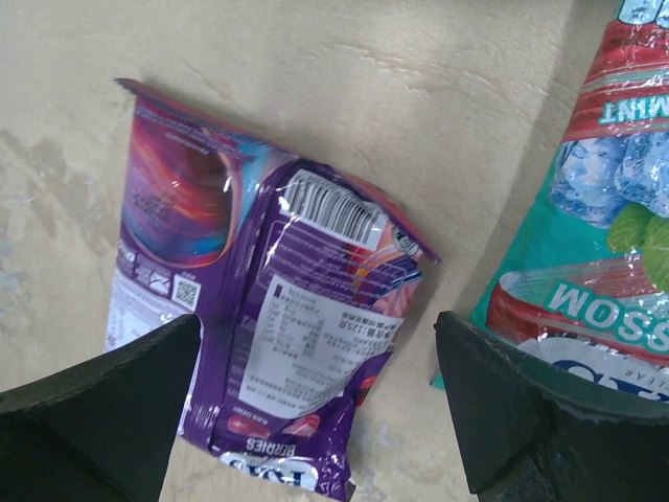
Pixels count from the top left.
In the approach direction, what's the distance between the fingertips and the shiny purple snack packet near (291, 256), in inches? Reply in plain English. Moving straight along its axis, the tool tip reaches the level of the shiny purple snack packet after 0.5 in.
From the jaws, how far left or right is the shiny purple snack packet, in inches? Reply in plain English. In the left-right direction, the shiny purple snack packet is displaced from the claw by 0.3 in to the left.
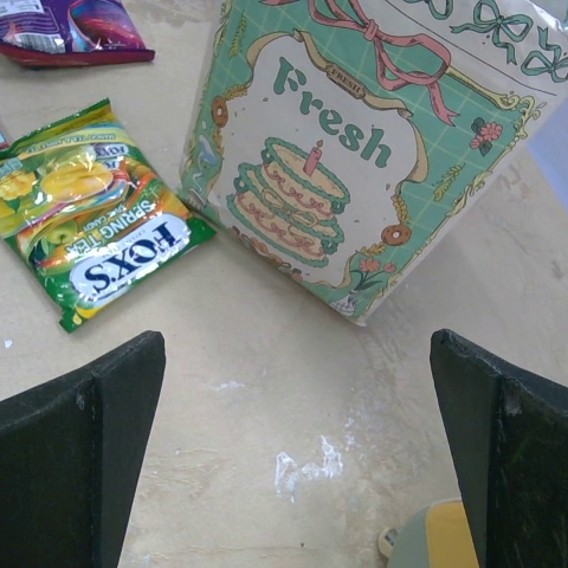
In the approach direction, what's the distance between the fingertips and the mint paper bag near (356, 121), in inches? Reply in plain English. Moving straight along its axis, the tool tip reaches the level of the mint paper bag after 6.6 in.
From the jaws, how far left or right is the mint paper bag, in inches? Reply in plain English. In the left-right direction, the mint paper bag is displaced from the claw by 1.4 in to the right.
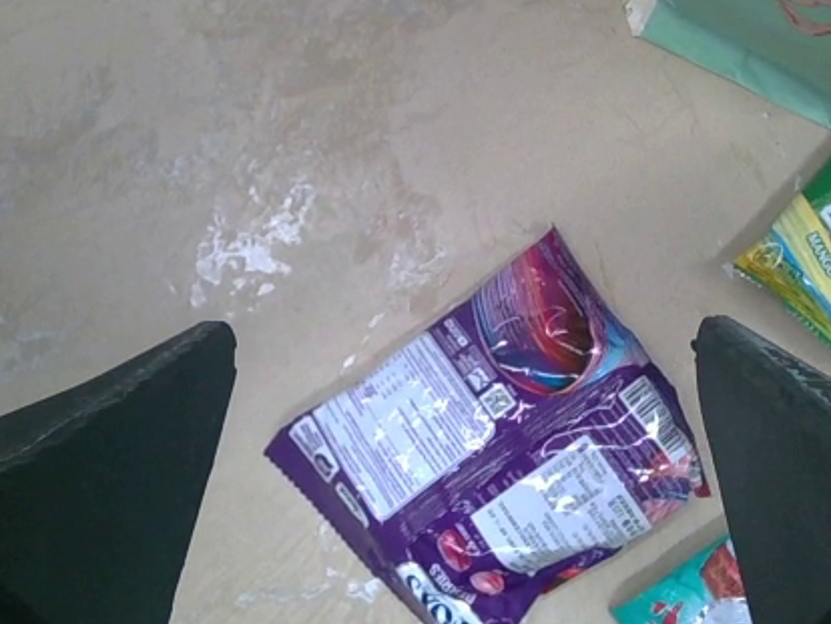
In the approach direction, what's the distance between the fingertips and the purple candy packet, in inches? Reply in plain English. Moving straight along its axis, the tool tip reaches the level of the purple candy packet after 2.6 in.
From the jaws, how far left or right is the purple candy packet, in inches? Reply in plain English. In the left-right direction, the purple candy packet is displaced from the claw by 0.5 in to the right.
